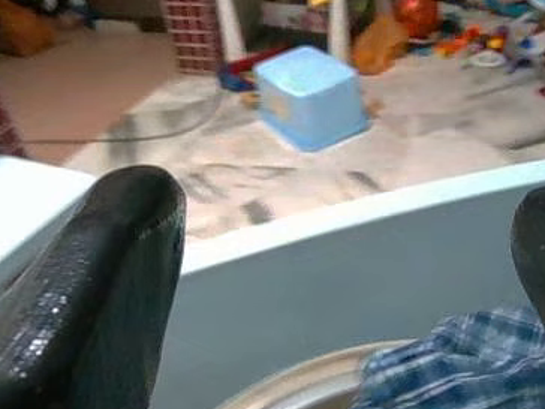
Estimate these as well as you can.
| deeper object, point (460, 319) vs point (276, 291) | point (276, 291) |
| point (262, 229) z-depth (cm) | 39 |
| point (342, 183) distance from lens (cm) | 139 |
